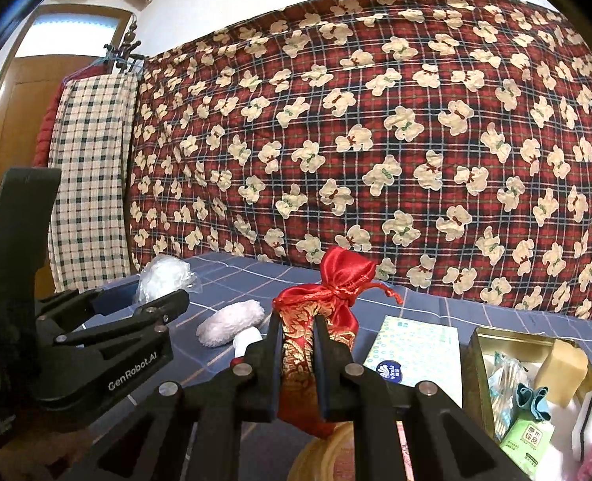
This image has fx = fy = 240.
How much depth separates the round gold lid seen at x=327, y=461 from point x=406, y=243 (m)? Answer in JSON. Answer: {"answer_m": 0.357}
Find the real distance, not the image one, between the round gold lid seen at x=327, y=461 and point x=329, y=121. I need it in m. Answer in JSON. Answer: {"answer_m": 0.516}
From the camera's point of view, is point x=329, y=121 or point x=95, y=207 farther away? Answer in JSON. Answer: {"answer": "point x=95, y=207"}
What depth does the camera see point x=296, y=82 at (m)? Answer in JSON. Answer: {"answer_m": 0.486}
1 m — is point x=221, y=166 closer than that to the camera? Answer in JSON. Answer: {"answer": true}
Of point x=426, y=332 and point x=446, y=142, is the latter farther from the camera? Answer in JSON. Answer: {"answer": true}
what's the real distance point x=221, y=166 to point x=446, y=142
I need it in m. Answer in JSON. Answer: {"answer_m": 0.527}
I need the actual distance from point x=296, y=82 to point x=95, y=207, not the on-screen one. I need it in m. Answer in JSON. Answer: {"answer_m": 0.865}
